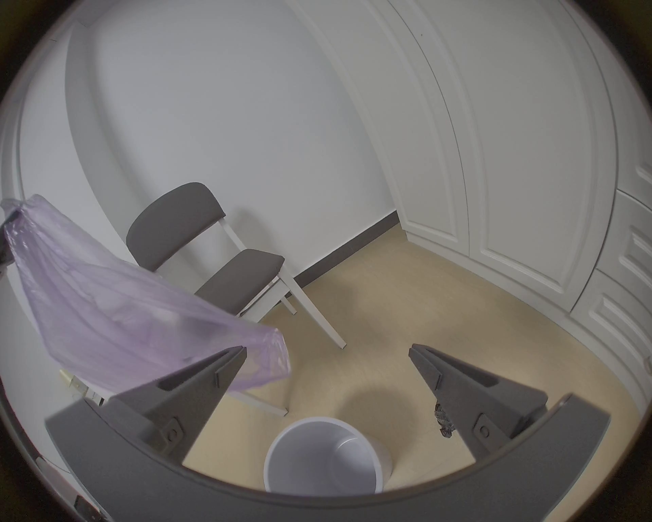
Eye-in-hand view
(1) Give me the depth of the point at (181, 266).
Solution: Close to 76.7 cm.
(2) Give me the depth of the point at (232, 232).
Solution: Close to 66.4 cm.
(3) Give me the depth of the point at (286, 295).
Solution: Close to 103.0 cm.
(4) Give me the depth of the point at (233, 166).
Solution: Close to 69.8 cm.
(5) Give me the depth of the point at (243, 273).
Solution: Close to 45.3 cm.
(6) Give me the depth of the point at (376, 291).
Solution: Close to 76.7 cm.
